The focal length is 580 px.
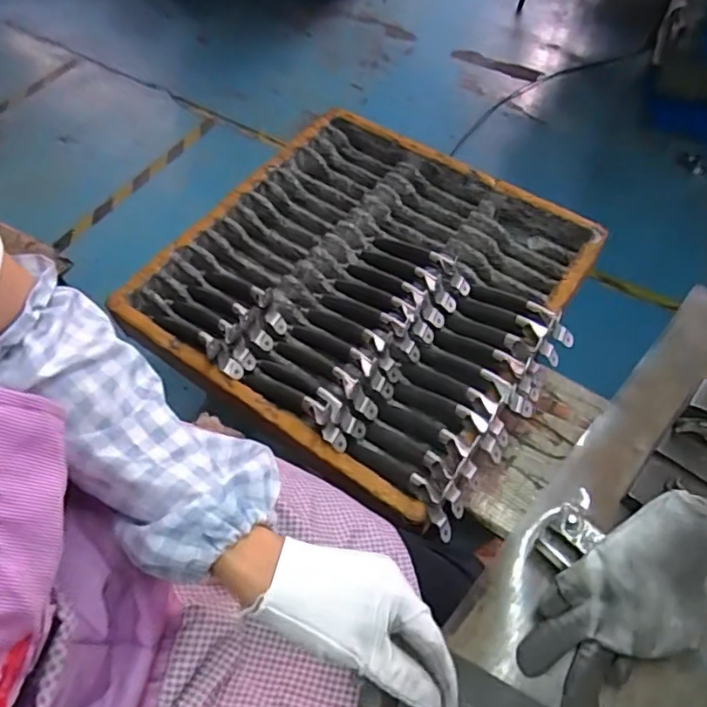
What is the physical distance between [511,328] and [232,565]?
56.2 centimetres

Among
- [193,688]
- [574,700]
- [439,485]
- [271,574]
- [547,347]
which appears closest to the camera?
[271,574]

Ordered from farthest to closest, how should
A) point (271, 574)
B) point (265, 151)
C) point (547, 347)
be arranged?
1. point (265, 151)
2. point (547, 347)
3. point (271, 574)

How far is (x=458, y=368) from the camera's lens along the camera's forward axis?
0.781 metres

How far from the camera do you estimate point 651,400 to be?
0.487 meters

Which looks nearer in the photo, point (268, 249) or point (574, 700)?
point (574, 700)

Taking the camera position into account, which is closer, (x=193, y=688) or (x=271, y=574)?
(x=271, y=574)

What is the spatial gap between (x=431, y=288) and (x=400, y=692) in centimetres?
57.9

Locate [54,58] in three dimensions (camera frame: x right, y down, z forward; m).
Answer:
(-1.211, -1.205, 2.360)

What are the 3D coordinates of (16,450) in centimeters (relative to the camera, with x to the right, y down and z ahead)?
(-14.9, 4.2, 27.1)

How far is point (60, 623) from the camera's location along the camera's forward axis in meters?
0.345

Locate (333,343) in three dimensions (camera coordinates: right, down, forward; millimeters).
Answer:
(-26, -16, 821)

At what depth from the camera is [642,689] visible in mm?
386

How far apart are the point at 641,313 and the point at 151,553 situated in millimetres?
1409

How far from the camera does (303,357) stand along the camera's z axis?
823mm

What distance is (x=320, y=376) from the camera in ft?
2.606

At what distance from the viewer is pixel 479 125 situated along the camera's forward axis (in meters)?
2.014

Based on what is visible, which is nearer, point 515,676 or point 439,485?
point 515,676

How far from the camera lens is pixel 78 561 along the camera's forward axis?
38.3 centimetres

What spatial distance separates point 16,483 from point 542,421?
0.790 m

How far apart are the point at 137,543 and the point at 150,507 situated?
20 millimetres

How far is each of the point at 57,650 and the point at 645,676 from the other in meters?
0.364

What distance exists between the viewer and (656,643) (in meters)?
0.362
